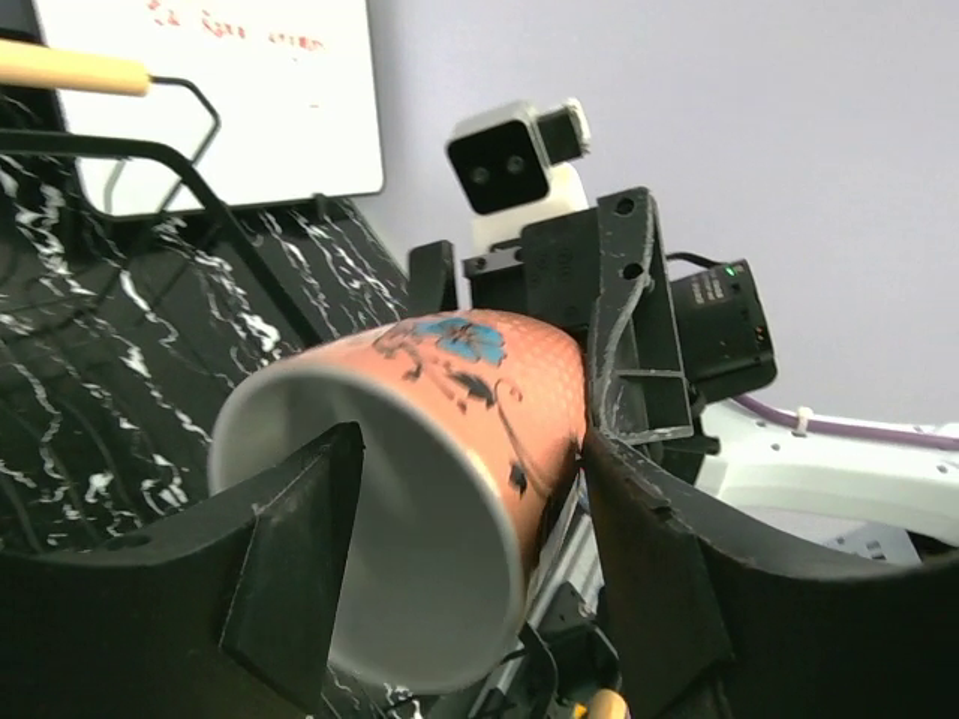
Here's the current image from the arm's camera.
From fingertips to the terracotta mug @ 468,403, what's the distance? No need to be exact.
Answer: 3 cm
